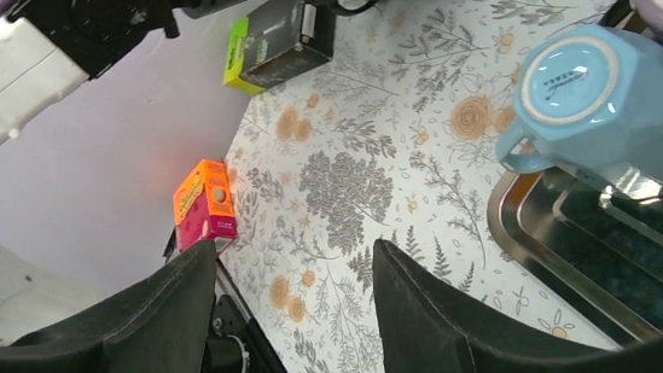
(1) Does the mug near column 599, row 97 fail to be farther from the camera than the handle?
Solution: yes
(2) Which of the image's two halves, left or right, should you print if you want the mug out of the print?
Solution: left
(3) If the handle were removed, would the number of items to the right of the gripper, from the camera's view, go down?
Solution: yes
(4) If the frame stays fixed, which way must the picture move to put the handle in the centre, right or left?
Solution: left
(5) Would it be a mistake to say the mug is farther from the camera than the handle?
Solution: yes
